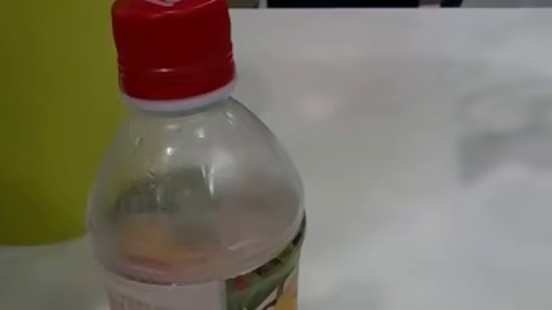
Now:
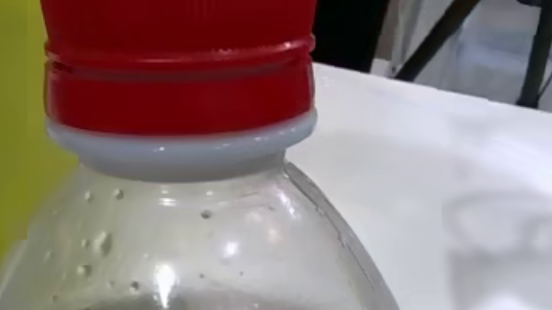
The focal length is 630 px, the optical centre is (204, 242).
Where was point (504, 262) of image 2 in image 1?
[512, 138]
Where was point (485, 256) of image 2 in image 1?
[494, 136]
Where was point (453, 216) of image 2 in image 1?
[466, 109]
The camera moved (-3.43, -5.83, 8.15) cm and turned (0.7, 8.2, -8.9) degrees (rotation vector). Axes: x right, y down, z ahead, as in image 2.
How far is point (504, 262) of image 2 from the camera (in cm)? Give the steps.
Match in image 1: (512, 138)
Lens distortion: small
Without the rotation = (512, 138) rotated by (-0.7, -8.2, 8.9) degrees = (418, 191)
Disparity in x = 418 - 504 = -86 px
Pixels from centre = 418 - 204 = 214 px
Depth = (focal length · move right - pixels from centre · move ahead) / disparity = (630 · (-3.43) - 214 · 8.15) / (-86) = (-2160.9 - 1744.1) / (-86) = -3905 / (-86) = 45.4 cm
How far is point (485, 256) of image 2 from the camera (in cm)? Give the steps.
Match in image 1: (494, 136)
Lens distortion: small
Without the rotation = (494, 136) rotated by (-0.7, -8.2, 8.9) degrees = (402, 186)
Disparity in x = 402 - 485 = -83 px
Pixels from centre = 402 - 204 = 198 px
Depth = (focal length · move right - pixels from centre · move ahead) / disparity = (630 · (-3.43) - 198 · 8.15) / (-83) = (-2160.9 - 1613.7) / (-83) = -3774.6 / (-83) = 45.5 cm
